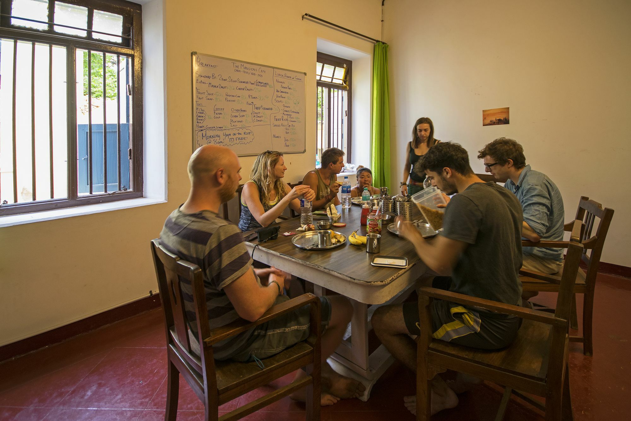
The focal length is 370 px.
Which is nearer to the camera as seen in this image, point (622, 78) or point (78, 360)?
point (78, 360)

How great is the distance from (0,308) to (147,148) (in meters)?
1.43

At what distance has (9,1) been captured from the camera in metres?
2.28

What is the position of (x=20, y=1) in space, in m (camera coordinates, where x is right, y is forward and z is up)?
(-1.84, 2.32, 1.30)

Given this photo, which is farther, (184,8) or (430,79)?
(430,79)

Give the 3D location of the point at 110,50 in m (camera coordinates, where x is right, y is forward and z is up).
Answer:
(-1.51, 2.74, 1.18)

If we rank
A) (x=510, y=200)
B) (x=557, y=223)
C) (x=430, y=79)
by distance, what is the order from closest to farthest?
(x=510, y=200)
(x=557, y=223)
(x=430, y=79)

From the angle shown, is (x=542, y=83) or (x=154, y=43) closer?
(x=154, y=43)

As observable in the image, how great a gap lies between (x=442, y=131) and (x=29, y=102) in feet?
13.4

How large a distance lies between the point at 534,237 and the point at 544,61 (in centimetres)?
266

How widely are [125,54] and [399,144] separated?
3.48 m

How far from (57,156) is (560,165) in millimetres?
4495

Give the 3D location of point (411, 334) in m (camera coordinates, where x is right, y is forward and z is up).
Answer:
(0.42, 1.61, -0.54)

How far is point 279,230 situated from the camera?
7.44ft

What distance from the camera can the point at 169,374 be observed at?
1.56 metres

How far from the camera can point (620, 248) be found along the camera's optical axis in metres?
3.61

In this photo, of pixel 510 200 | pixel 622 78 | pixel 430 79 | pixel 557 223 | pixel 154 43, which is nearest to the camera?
pixel 510 200

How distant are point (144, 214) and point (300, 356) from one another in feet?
6.19

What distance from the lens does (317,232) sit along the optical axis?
6.91 ft

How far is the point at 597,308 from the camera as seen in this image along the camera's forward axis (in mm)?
2908

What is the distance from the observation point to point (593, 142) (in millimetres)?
3621

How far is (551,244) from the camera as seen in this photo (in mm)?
2086

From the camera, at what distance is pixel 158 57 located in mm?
2822
